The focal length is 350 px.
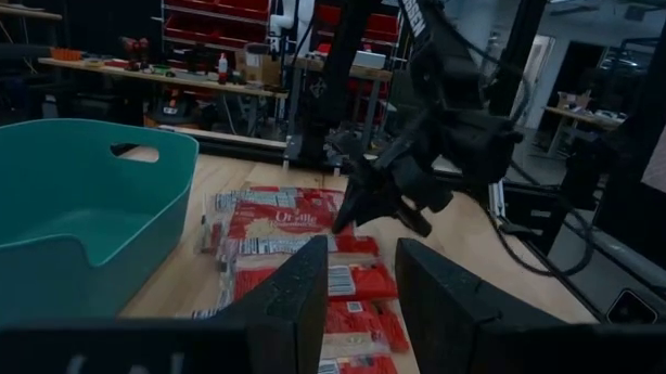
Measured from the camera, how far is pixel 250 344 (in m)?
0.04

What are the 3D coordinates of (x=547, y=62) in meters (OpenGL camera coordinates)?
(2.994, 1.742, -4.879)

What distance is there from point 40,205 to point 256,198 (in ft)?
0.80

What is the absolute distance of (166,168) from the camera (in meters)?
0.44

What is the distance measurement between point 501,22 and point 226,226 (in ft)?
16.11

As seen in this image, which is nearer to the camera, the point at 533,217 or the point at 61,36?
the point at 533,217

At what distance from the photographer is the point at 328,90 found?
0.66 metres

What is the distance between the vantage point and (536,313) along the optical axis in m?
0.06

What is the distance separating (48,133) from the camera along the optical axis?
40.2cm

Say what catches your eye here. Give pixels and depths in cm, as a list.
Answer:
- teal tub (73, 201): 43.6 cm

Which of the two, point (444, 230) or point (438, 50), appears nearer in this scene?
point (438, 50)

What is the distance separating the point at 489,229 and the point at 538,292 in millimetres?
185

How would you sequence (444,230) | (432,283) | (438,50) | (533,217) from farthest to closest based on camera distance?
(533,217), (444,230), (438,50), (432,283)

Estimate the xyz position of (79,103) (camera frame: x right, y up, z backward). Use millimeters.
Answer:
(-1804, 595, -2495)

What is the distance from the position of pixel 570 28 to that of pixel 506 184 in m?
5.30

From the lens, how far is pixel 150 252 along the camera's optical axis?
31.8 cm

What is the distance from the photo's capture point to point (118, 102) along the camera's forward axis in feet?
8.69

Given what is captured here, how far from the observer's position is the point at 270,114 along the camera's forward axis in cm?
317.9
